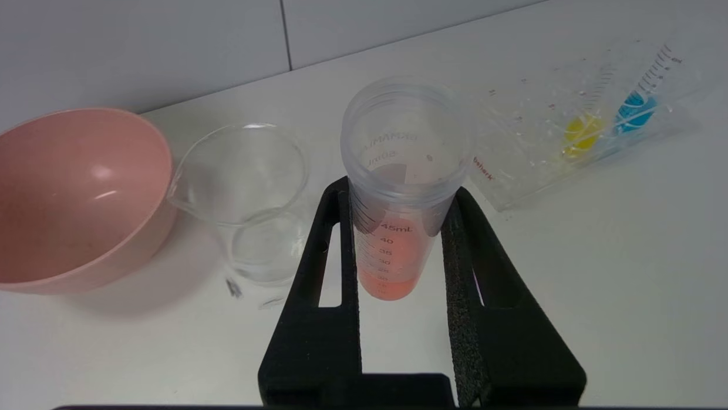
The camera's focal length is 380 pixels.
How far is point (175, 254) from me, looking through this camera?
(A) 63.9 cm
(B) 31.9 cm
(C) 127.7 cm
(D) 16.0 cm
(B)
How far is the pink bowl at (72, 195) from me, looking through this camera?
(A) 32.0 cm
(B) 60.7 cm
(A)
How far is point (78, 197) from me, looking through this camera?
(A) 110.1 cm
(B) 59.5 cm
(C) 32.2 cm
(C)
How far is point (258, 153) from me, looking through this camera?
(A) 71.3 cm
(B) 43.4 cm
(C) 16.1 cm
(D) 26.4 cm
(D)
How far is point (84, 20) from me, looking through this camera?
(A) 6.9 cm
(B) 14.6 cm
(C) 31.0 cm
(C)
How far is point (525, 91) from me, looking through this camera?
(A) 42.5 cm
(B) 75.3 cm
(A)
Is point (20, 63) located more distant from the camera compared to point (434, 70)?
(A) No
(B) Yes
(A)
